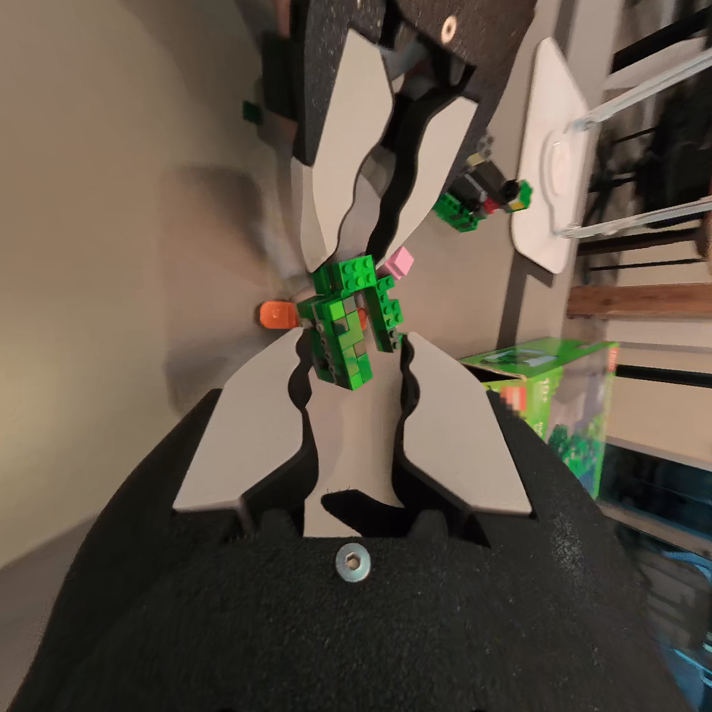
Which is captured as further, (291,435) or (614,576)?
(291,435)

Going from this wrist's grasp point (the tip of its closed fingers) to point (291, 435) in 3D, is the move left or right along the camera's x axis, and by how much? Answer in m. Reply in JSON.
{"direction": "left", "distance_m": 0.017}

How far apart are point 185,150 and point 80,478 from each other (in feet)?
0.511

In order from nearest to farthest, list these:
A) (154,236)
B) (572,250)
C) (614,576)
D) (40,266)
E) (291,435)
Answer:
(614,576), (291,435), (40,266), (154,236), (572,250)

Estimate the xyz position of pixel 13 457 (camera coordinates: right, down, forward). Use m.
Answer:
(-0.134, 0.040, 0.117)

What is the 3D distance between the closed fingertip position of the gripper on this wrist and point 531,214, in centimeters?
33.1

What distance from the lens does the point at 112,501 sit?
62mm

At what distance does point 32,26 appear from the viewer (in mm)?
108

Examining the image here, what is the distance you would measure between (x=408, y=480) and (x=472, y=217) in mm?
255

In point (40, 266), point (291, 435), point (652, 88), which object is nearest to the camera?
point (291, 435)

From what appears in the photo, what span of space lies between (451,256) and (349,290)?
0.160 metres

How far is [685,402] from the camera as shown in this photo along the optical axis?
2.617m

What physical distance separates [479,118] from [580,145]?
1.313 ft

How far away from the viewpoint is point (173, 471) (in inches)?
2.67

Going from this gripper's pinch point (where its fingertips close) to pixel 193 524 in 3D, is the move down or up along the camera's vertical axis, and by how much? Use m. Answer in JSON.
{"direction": "down", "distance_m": 0.042}

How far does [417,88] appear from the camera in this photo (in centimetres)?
13.6

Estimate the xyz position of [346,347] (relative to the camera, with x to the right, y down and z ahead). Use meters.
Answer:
(-0.005, -0.004, 0.153)

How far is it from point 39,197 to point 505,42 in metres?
0.189

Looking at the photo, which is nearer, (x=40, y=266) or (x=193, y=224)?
(x=40, y=266)

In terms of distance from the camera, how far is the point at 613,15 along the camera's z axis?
1.422ft

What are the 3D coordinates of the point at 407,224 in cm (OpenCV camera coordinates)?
(2.8, -7.1, 16.1)

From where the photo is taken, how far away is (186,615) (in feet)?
0.143

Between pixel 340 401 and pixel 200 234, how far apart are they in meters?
0.132

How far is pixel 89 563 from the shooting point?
0.052 m

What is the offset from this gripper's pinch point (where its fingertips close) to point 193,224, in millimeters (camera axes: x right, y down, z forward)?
(-80, -55, 3)

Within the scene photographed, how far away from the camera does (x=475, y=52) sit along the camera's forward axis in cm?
11.3
